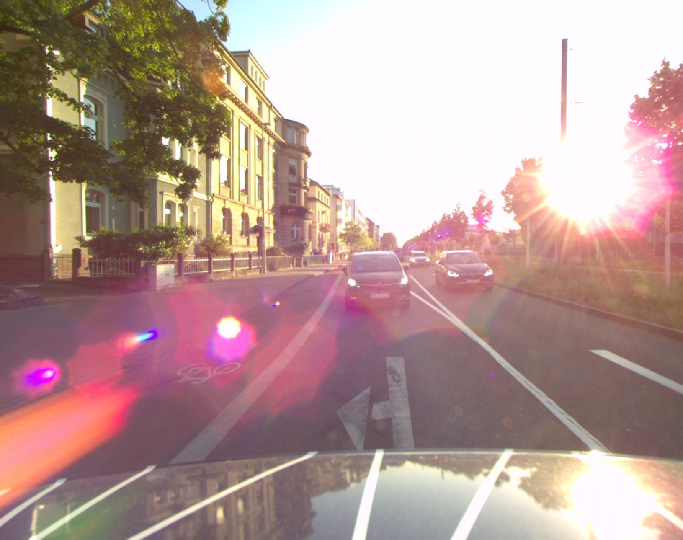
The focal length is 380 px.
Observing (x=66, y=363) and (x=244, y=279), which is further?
(x=244, y=279)

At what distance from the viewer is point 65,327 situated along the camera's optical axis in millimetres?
8839

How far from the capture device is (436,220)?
57413 mm

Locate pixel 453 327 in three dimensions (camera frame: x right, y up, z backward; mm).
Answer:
(2504, -1259, -8187)

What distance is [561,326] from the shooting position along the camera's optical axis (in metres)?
7.78

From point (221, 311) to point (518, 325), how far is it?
806 centimetres

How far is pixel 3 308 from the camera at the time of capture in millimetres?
9941

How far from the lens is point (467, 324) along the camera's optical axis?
850cm

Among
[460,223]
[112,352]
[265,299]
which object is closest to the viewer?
[112,352]

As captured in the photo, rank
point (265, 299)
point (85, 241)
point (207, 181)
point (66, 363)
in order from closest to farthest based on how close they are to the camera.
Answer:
1. point (66, 363)
2. point (265, 299)
3. point (85, 241)
4. point (207, 181)

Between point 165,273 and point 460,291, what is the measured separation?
1137cm

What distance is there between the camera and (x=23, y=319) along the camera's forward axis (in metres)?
9.53

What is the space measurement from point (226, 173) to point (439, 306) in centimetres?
2375

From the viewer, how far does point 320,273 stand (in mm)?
29015

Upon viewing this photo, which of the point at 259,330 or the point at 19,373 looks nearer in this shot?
the point at 19,373

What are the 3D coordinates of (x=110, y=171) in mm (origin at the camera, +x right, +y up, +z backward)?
(-6926, 3020, -12335)

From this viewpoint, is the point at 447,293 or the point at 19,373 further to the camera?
the point at 447,293

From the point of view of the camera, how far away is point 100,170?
1131 cm

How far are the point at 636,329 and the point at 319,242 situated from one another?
5770 cm

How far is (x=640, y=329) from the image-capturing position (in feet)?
21.5

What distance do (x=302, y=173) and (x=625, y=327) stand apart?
41.2 meters

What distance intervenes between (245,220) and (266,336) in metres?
27.1

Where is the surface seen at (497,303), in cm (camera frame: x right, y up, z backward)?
(484, -104, -1132)
